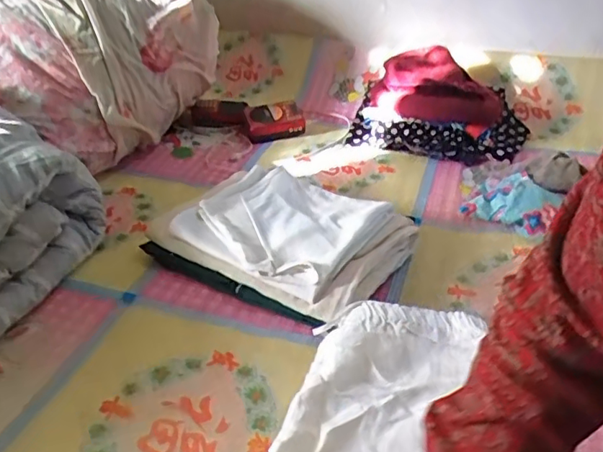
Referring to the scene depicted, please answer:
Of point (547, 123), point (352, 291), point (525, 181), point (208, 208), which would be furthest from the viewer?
point (547, 123)

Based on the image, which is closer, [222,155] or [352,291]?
[352,291]

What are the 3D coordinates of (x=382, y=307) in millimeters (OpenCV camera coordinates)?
(98, 100, 696)

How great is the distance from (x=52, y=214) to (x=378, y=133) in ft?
2.055

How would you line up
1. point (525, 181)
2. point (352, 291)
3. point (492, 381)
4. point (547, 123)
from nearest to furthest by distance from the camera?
point (492, 381), point (352, 291), point (525, 181), point (547, 123)

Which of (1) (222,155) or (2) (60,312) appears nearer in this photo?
(2) (60,312)

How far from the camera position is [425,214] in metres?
0.947

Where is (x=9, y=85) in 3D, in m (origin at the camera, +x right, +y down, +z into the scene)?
(-0.473, -0.228, 0.918)

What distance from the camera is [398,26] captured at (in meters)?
1.298

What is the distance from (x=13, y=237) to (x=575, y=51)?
3.730ft

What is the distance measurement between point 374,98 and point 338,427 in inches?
29.77

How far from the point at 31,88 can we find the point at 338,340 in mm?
652

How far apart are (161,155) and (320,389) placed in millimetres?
655

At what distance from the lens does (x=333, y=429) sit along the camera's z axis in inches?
22.40

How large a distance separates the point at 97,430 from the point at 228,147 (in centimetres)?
66.4

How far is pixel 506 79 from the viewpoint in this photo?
1242 millimetres

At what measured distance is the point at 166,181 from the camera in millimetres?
1031

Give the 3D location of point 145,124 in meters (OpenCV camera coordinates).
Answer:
(-0.294, -0.191, 1.070)

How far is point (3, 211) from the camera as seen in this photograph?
713 millimetres

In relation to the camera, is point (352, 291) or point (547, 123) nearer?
point (352, 291)

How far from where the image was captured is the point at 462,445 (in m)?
0.397

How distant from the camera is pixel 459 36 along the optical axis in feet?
4.257

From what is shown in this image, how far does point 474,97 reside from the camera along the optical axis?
3.666 feet
